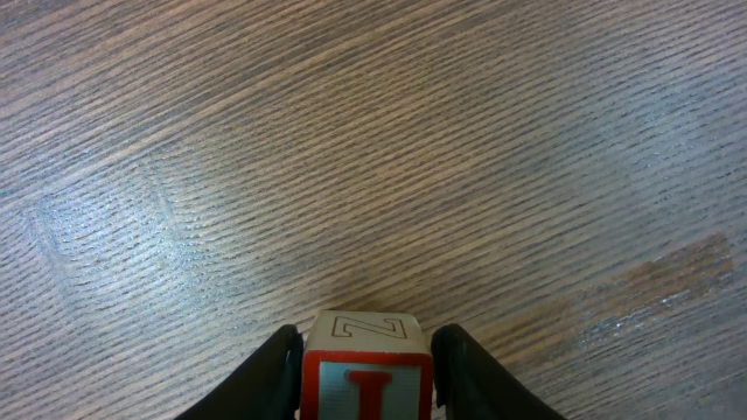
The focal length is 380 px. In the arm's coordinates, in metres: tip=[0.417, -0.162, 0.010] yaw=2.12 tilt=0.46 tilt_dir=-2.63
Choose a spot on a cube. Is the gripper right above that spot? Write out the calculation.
Cube: at (367, 356)
Where the gripper would land: (371, 345)
Gap right in the picture ≈ -0.001 m
Gap up in the picture ≈ 0.003 m
Picture right, in the arm's axes = (cos(yaw), sin(yaw)) = (cos(2.12), sin(2.12)) = (-0.522, 0.853)
Picture up, in the arm's axes = (-sin(yaw), cos(yaw)) = (-0.853, -0.522)
Move = gap right · picture right + gap up · picture up = -0.001 · (-0.522, 0.853) + 0.003 · (-0.853, -0.522) = (-0.002, -0.002) m
New position = tip + move = (0.417, -0.162) + (-0.002, -0.002) = (0.415, -0.164) m
Distance to move = √((-0.002)² + (-0.002)²) = 0.003 m
Lined up (within 0.02 m)? 0.003 < 0.02, so yes
